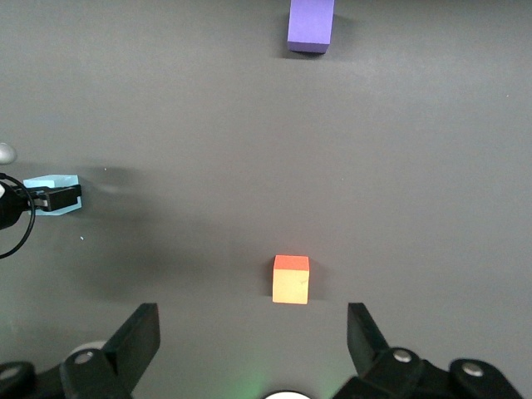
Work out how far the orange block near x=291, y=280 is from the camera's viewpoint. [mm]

about 562 millimeters

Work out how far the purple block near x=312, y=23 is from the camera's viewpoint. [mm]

about 455 millimeters

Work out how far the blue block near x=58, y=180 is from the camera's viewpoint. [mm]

about 559 millimeters

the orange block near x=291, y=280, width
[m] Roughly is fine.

about 0.06 meters

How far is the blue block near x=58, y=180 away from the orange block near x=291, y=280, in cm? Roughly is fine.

about 44 centimeters

